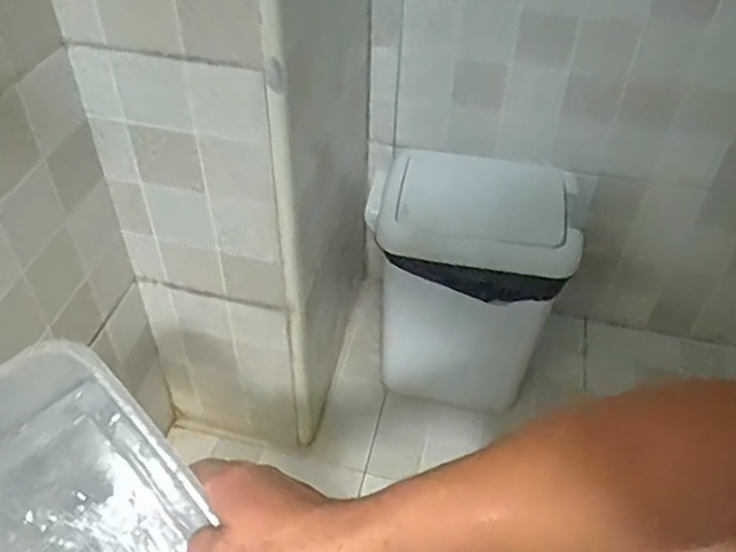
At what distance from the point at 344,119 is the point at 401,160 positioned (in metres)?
0.150

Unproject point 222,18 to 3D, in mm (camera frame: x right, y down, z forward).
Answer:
(-120, -212, 558)

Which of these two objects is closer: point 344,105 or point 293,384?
point 293,384

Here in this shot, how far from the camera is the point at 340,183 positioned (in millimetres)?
1000

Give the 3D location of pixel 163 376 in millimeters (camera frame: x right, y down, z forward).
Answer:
(-288, 142, 954)

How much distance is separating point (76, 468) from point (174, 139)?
0.316 meters

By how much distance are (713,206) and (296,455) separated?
2.453ft

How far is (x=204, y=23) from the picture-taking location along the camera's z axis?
56.6cm

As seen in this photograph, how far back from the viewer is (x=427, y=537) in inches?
15.13

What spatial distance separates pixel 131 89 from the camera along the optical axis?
2.075ft

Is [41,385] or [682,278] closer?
[41,385]

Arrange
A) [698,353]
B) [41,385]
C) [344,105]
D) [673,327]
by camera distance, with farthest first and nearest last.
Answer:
[673,327] > [698,353] > [344,105] > [41,385]

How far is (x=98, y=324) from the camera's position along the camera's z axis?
2.464 feet

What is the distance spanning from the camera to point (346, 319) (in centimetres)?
107.9

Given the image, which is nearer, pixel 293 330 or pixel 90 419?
pixel 90 419

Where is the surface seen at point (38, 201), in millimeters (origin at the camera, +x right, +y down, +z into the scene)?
(-302, -68, 617)

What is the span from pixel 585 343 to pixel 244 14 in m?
0.887

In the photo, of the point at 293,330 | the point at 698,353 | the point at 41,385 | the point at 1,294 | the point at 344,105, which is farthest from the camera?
the point at 698,353

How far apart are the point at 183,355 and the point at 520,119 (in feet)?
1.955

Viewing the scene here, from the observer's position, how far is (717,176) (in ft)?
3.449

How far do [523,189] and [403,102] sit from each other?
24.6 centimetres

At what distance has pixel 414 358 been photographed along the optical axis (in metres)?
1.022

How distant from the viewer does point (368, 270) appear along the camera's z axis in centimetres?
114.5
